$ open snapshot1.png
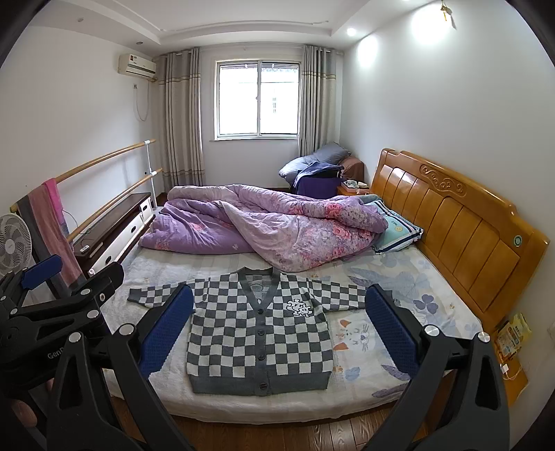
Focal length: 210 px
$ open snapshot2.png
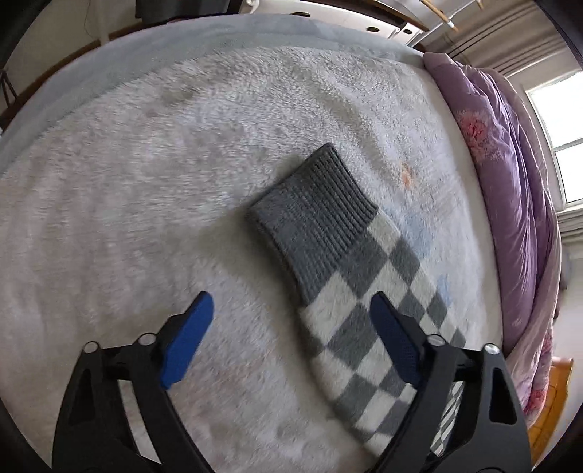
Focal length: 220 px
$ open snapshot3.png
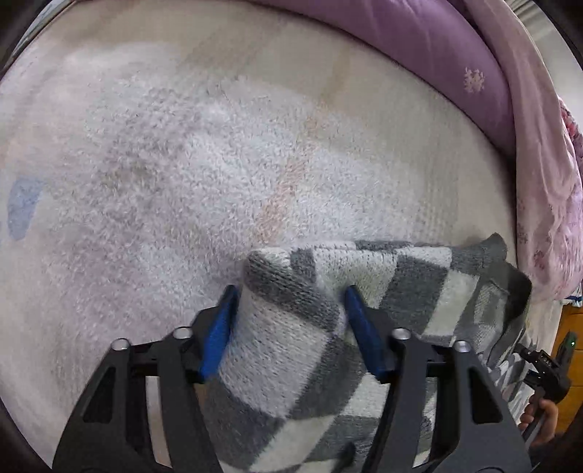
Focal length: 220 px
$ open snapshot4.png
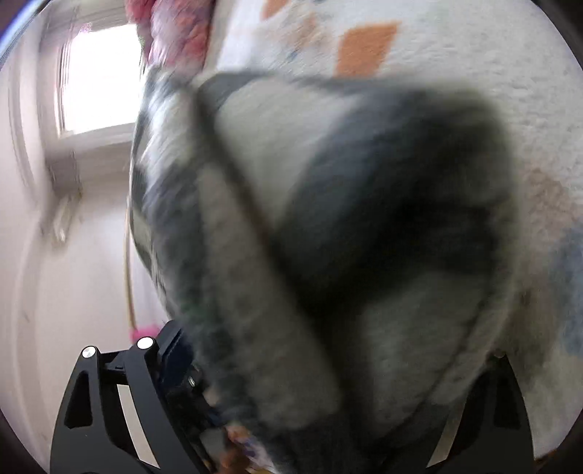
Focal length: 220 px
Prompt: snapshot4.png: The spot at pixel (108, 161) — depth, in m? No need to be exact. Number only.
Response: 2.1

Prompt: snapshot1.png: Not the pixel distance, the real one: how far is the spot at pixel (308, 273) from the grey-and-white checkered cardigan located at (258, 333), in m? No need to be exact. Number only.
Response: 0.5

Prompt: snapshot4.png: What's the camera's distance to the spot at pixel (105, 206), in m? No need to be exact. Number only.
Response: 2.5

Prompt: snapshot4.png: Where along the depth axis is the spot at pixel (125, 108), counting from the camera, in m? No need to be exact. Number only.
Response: 1.9

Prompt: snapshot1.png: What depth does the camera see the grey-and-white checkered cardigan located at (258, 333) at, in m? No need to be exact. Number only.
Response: 0.8

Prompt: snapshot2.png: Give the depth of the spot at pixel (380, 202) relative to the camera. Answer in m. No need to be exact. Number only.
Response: 0.2

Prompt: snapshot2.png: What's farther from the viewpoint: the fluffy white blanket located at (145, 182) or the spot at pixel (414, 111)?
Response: spot at pixel (414, 111)

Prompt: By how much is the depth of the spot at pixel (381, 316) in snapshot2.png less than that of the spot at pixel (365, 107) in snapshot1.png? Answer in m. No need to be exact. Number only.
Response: 2.0

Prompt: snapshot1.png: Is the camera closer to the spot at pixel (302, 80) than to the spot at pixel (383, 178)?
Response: no

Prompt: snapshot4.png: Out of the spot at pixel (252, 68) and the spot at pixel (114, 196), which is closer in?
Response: spot at pixel (252, 68)

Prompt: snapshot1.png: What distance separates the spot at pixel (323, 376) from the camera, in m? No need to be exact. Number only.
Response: 0.6

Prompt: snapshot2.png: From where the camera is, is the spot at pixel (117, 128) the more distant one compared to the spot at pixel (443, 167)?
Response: no

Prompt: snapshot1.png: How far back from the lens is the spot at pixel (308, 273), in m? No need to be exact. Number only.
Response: 1.1

